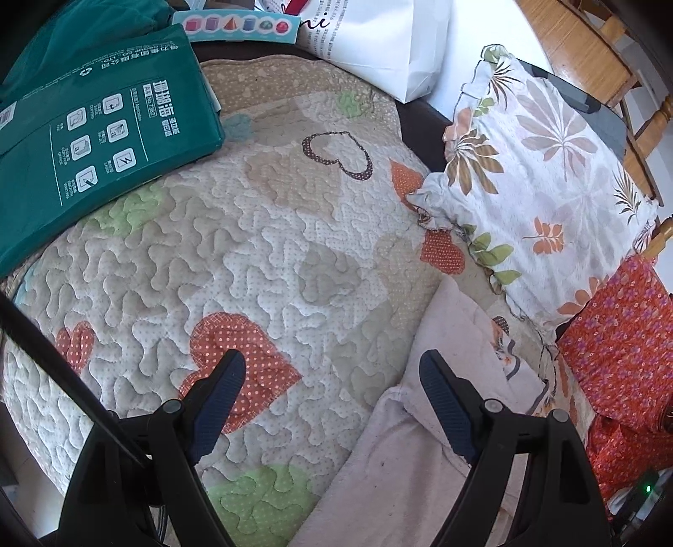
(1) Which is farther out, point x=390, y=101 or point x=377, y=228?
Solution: Point x=390, y=101 is more distant.
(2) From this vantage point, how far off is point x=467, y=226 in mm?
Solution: About 354 mm from the camera.
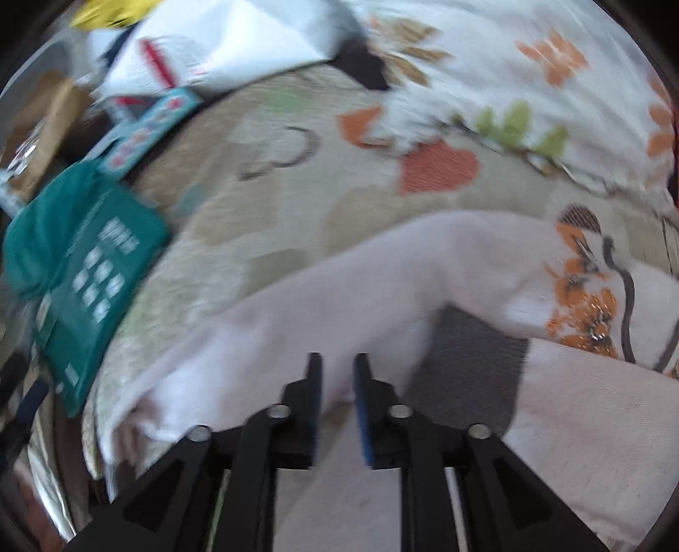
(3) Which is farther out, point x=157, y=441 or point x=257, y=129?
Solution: Point x=257, y=129 is more distant.
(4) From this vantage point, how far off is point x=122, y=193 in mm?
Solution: About 258 mm from the camera.
